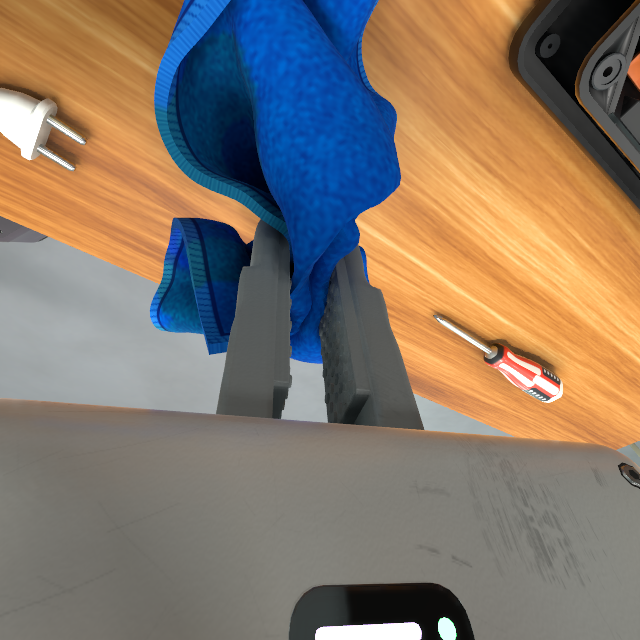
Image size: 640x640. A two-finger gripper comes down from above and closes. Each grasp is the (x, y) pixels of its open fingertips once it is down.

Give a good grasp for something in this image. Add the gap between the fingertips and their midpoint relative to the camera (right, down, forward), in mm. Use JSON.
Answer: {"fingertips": [[476, 365], [515, 337]], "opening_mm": 48, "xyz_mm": [175, 32, 350]}

